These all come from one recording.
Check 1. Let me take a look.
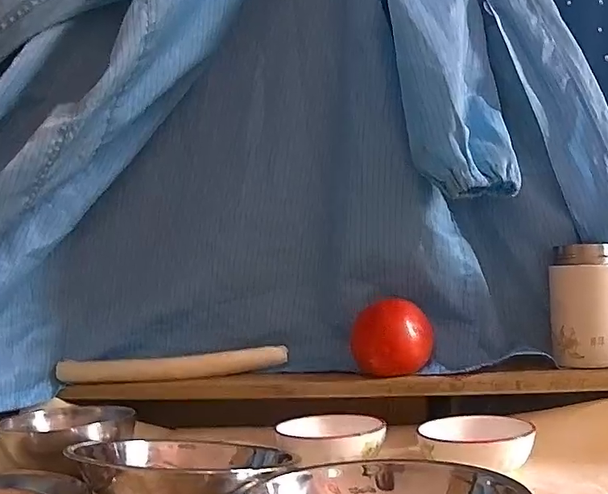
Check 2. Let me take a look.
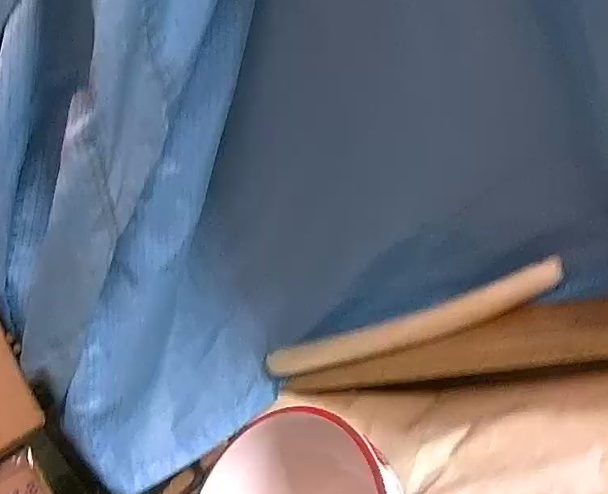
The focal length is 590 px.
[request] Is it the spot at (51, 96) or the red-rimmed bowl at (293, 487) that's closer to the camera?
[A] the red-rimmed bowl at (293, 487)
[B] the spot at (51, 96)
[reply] A
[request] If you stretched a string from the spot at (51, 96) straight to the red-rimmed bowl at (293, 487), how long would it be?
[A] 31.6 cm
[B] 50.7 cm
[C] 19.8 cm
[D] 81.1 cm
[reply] A
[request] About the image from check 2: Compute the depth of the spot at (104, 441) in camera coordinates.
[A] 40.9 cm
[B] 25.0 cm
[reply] A
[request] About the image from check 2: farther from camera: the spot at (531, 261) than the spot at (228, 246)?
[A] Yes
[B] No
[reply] B
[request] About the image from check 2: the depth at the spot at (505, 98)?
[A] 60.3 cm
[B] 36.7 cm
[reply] B
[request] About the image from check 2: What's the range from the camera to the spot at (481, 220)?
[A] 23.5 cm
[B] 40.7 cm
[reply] B
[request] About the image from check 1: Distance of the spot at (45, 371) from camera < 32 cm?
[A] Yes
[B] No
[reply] B
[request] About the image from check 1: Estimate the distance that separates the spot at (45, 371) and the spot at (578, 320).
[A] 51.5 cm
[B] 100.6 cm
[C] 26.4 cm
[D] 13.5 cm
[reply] A
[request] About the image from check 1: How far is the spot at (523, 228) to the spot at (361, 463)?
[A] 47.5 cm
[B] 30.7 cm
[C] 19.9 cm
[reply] B
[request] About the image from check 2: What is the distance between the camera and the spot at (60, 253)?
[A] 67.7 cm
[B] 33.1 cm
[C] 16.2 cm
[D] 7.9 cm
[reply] B
